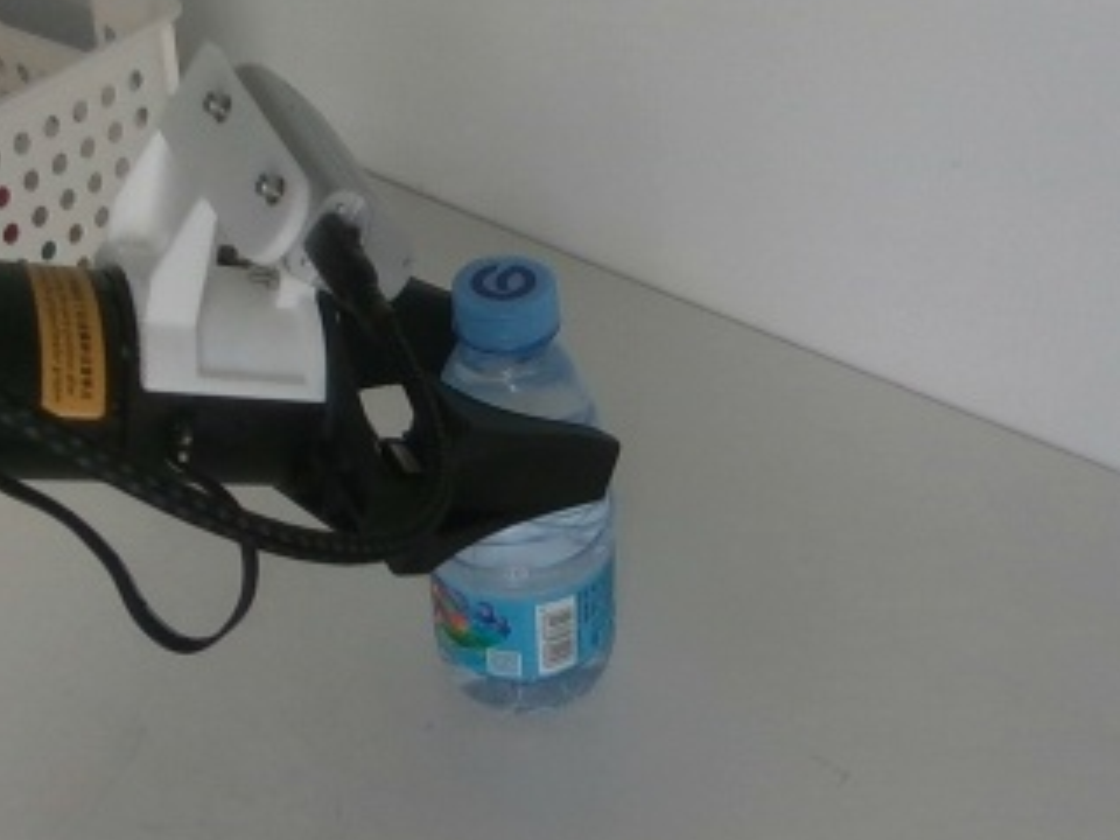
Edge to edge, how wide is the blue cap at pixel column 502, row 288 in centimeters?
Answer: 2.9 centimetres.
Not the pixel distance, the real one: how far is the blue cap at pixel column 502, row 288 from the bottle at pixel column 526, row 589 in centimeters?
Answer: 9.9 centimetres.
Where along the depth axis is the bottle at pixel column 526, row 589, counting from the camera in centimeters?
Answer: 49.5 centimetres.
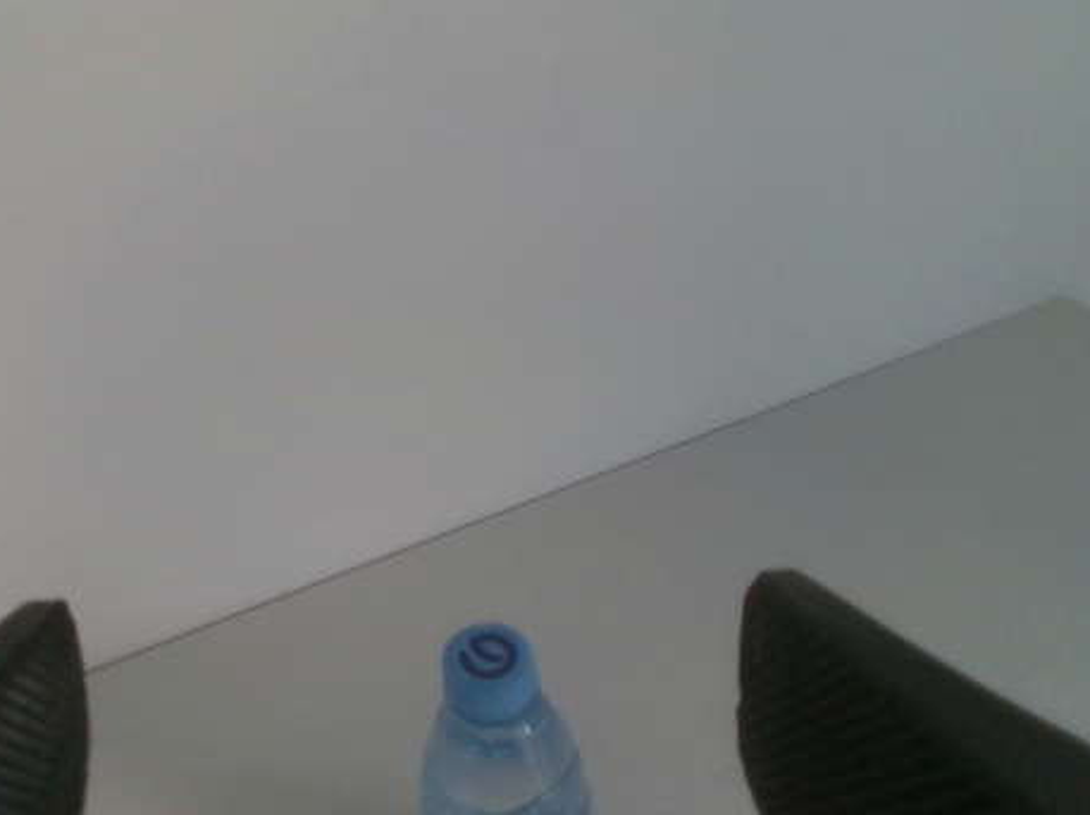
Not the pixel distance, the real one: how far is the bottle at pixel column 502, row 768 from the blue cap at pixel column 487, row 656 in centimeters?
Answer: 4.4 centimetres.
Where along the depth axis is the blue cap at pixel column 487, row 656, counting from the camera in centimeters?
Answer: 35.7 centimetres.
